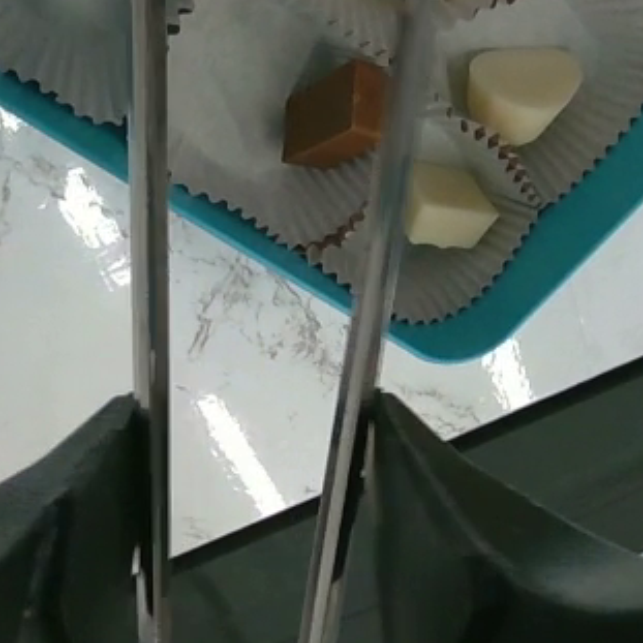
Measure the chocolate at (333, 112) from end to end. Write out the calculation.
True size ≈ 3.0 cm
Edges: (327, 168), (339, 65)
Size in pixels = √((339 − 327)² + (168 − 65)²) = 104 px
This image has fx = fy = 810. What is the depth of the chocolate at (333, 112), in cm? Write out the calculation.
Distance = focal length × true size ÷ size in pixels = 810 × 3.0 ÷ 104 = 23.4 cm
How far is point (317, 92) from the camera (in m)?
0.228
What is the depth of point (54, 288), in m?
0.269
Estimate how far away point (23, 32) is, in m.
0.210
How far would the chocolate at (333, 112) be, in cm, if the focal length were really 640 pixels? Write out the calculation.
Distance = focal length × true size ÷ size in pixels = 640 × 3.0 ÷ 104 = 18.5 cm
